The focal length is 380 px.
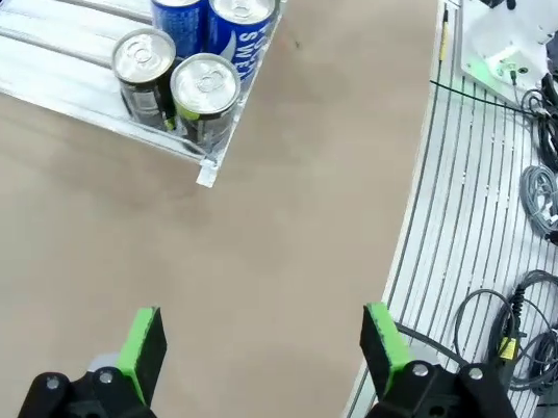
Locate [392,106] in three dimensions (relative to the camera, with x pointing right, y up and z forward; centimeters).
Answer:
(14.5, 12.9, 44.8)

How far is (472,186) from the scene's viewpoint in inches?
24.31

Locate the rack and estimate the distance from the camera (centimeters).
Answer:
(76, 59), 36.6 centimeters

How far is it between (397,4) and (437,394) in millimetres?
544

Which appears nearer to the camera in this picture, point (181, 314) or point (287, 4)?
point (181, 314)

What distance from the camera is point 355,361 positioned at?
38.9cm

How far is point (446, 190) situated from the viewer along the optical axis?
0.603 m

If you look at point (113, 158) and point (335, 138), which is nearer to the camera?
point (113, 158)

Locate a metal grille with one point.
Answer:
[491, 257]

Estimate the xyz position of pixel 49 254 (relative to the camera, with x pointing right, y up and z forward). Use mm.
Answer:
(-239, -49, 339)

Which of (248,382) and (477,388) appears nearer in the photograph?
(477,388)

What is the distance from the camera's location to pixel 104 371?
0.315 feet

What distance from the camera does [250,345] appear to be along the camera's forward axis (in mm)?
370

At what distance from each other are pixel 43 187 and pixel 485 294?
2.272 feet

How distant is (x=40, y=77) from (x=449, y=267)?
658 millimetres

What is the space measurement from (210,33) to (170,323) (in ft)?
0.915

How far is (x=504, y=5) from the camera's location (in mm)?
558

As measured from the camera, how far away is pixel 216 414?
35.0 centimetres

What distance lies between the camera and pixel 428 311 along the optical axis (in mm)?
562
